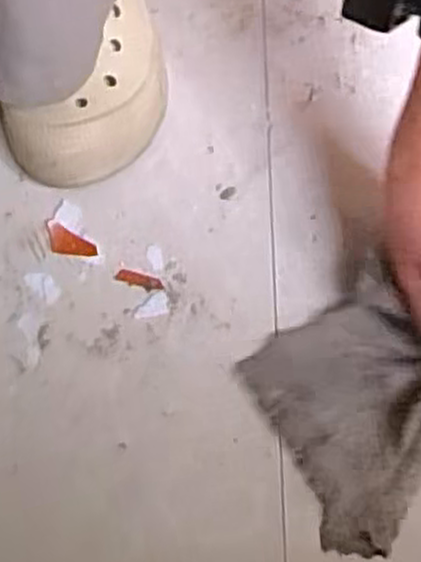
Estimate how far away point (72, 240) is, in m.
0.468
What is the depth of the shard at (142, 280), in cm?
46.6
